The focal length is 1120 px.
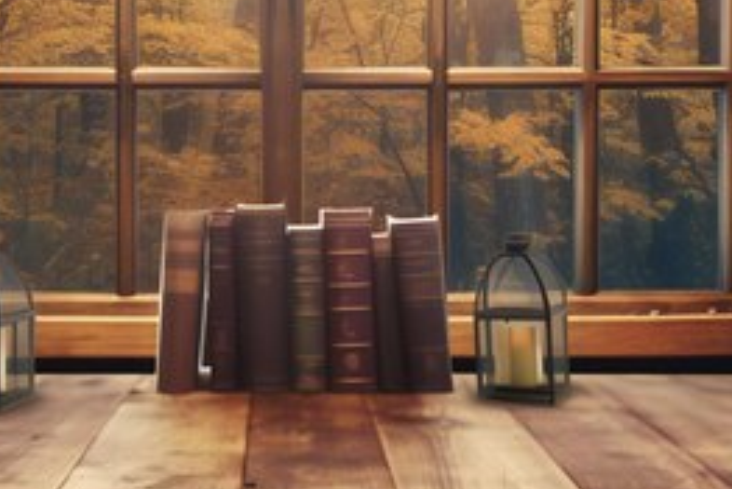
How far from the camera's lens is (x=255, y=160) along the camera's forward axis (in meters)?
2.26

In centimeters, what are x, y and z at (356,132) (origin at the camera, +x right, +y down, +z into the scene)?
(-2, -23, 233)

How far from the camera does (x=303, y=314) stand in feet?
5.76

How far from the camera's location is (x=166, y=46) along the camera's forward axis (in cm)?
227

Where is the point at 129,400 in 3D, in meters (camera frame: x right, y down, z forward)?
(-0.36, 0.24, 1.67)

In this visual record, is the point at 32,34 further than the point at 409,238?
Yes

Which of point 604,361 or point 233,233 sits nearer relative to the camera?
point 233,233

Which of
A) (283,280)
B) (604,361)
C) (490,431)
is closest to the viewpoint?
(490,431)

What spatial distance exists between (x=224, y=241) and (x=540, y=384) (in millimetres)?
537

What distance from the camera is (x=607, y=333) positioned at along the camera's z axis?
2.16m

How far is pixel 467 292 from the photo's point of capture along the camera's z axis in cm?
232

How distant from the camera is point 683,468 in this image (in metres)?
1.29

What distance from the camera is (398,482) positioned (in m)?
1.19

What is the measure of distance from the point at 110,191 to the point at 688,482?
4.63 feet

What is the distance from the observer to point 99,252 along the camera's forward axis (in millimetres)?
2347

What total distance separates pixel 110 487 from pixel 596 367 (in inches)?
50.2

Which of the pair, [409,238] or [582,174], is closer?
[409,238]

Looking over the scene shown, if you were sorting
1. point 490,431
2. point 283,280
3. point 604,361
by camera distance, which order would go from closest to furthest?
point 490,431 → point 283,280 → point 604,361

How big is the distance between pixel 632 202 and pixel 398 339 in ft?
2.71

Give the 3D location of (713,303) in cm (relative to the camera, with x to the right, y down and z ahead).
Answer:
(69, 12, 229)

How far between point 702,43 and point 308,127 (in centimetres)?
83

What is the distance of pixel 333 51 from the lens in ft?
7.57

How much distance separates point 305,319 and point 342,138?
0.65 metres
